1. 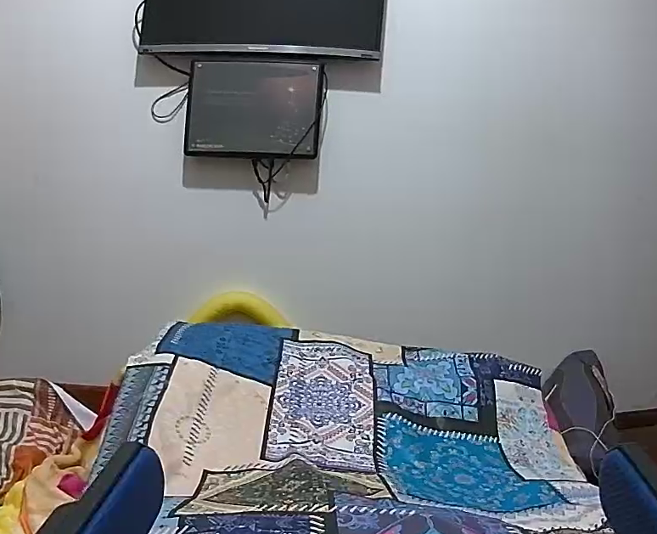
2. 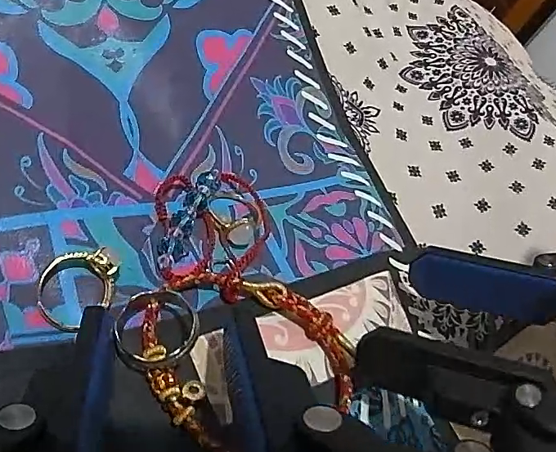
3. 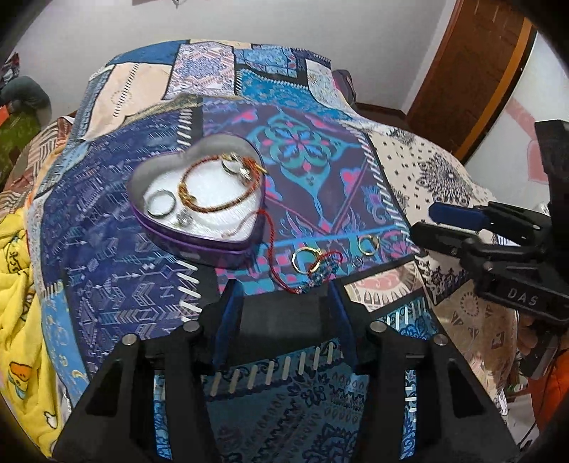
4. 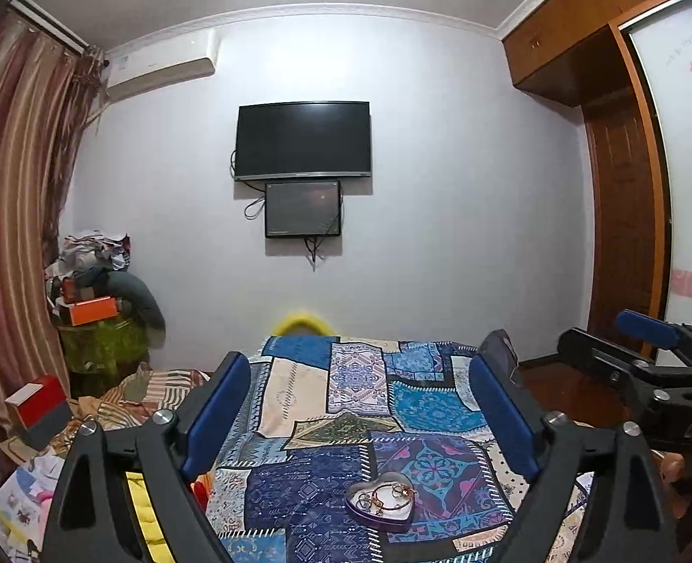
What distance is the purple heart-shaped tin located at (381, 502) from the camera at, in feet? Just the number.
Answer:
1.1
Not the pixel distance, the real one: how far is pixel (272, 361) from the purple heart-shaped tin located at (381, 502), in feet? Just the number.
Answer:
1.8
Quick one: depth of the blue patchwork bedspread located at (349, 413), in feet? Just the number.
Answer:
2.2
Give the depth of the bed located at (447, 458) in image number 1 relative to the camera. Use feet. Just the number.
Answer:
2.5
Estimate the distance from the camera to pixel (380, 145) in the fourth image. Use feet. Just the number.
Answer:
5.1
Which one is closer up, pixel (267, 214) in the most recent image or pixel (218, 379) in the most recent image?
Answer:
pixel (218, 379) in the most recent image
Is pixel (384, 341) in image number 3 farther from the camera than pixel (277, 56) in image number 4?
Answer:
No
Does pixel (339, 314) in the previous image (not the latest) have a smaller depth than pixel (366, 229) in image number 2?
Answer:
Yes
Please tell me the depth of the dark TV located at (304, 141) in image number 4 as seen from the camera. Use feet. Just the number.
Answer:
4.7
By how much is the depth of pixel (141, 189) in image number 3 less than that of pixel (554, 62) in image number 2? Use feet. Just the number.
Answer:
3.0
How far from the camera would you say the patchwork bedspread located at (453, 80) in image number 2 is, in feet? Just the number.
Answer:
0.8
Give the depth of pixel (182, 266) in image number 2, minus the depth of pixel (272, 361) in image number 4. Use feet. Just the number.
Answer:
-2.2
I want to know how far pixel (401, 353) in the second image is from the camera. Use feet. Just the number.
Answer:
0.4
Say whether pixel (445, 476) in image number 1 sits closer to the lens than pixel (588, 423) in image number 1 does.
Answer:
Yes
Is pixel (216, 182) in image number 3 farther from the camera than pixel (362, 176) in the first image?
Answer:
No
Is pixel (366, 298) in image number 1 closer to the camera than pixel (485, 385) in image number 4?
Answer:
No
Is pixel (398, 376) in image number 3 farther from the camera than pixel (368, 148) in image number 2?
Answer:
No
